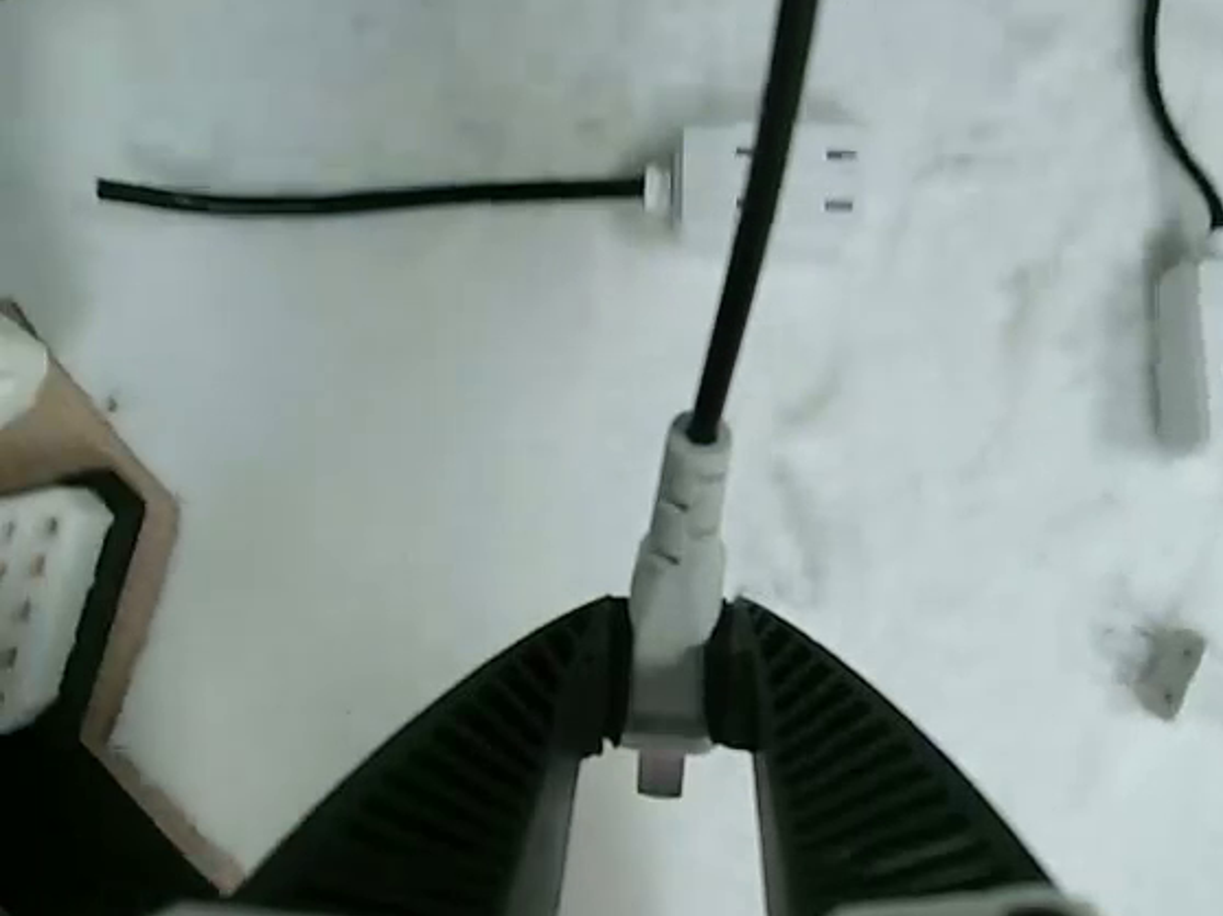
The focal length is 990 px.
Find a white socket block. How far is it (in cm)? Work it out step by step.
Location: (51, 527)
Opposite edges: (55, 487), (55, 697)
Size in the image = 697 − 487 = 210 px
Physical size ≈ 5.0 cm
Depth = focal length × physical size ÷ size in the image = 990 × 5.0 ÷ 210 = 23.6 cm
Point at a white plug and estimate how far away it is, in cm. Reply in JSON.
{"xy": [698, 191], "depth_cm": 25.4}
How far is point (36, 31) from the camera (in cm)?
24.6
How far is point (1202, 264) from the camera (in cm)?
24.4
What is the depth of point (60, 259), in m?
0.245
